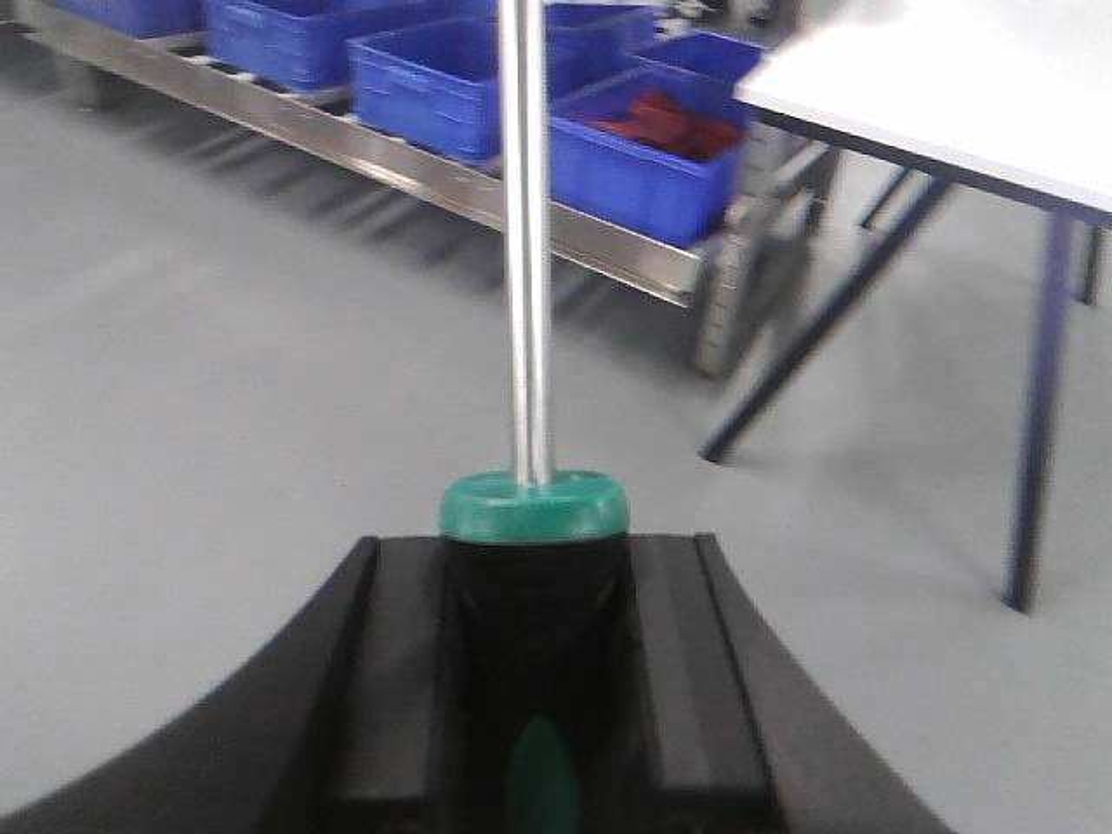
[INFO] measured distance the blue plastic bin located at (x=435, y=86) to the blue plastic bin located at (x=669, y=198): 537 millimetres.
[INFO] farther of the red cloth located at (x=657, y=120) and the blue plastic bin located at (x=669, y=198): The red cloth.
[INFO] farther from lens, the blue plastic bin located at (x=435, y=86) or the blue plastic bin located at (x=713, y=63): The blue plastic bin located at (x=713, y=63).
